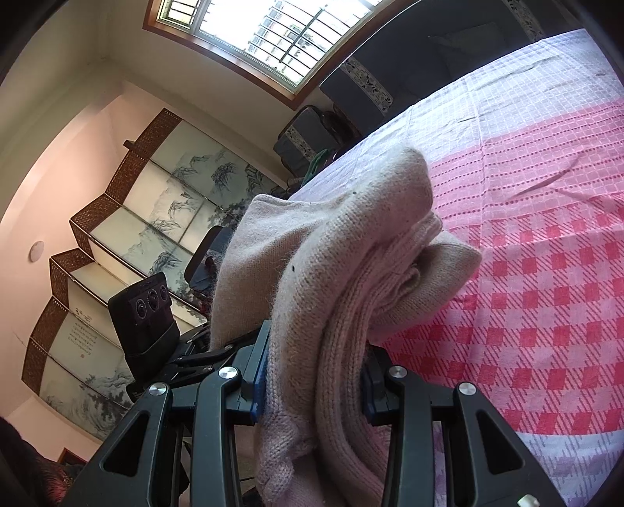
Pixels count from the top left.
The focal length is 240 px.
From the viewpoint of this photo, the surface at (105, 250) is one hundred thirty-nine centimetres away.
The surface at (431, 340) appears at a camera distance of fifteen centimetres.
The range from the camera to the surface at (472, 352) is twelve centimetres.
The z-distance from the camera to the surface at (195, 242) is one hundred ninety-four centimetres.
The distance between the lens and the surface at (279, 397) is eight centimetres.
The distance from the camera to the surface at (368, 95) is one hundred six centimetres.
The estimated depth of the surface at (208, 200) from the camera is one hundred ninety-two centimetres.
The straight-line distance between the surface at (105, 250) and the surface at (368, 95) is two hundred thirteen centimetres.
